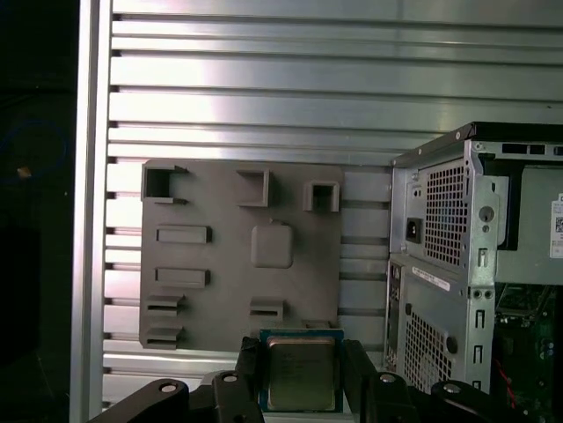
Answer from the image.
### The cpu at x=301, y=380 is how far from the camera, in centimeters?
Its depth is about 14.8 cm.

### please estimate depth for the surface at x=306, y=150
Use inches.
The surface at x=306, y=150 sits about 15.1 in away.

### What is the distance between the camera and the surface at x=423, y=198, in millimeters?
326 mm, roughly.

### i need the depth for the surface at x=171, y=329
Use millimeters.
Approximately 379 mm.

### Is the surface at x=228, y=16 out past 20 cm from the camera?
yes

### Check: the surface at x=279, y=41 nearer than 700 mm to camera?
yes

